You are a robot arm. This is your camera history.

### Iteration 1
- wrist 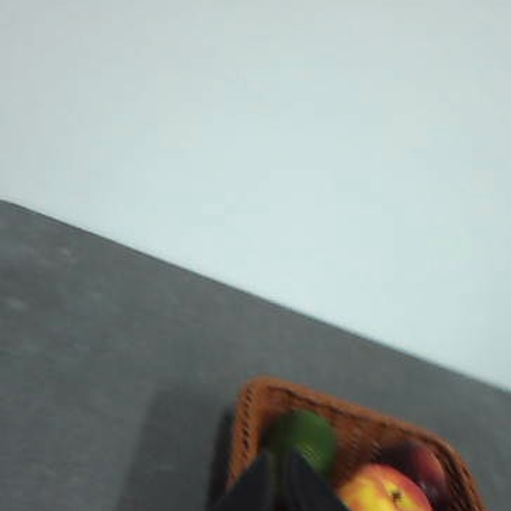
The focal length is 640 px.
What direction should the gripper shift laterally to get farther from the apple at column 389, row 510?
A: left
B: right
A
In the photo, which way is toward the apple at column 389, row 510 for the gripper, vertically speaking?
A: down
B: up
A

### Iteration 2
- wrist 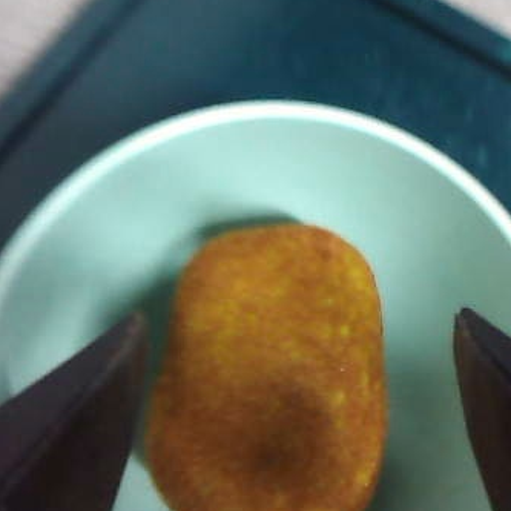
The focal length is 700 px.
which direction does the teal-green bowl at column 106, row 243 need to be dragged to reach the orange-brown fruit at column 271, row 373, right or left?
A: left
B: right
B
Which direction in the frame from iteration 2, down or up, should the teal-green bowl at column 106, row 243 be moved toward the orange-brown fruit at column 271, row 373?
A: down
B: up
A
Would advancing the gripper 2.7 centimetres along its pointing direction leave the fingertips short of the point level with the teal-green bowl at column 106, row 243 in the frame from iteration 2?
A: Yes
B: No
A
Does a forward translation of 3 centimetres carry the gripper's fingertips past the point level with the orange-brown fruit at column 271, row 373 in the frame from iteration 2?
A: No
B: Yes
B
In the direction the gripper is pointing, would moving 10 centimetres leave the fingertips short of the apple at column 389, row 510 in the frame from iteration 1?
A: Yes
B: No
A
